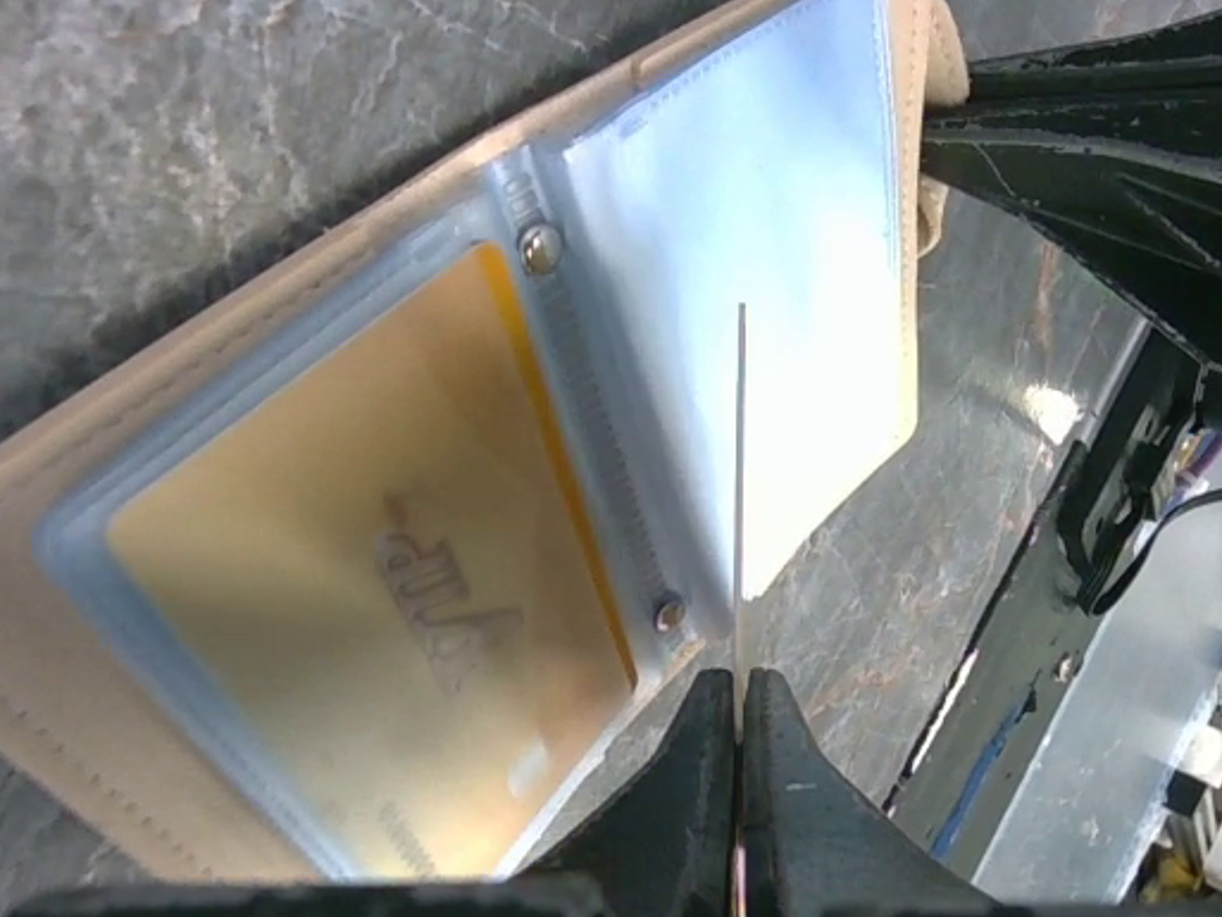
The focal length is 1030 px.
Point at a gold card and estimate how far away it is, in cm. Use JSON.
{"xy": [353, 551], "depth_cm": 11.8}
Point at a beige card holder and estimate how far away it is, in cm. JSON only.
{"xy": [494, 658], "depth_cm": 14.4}
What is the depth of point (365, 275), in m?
0.111
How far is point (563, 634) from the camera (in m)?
0.156
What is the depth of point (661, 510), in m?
0.166
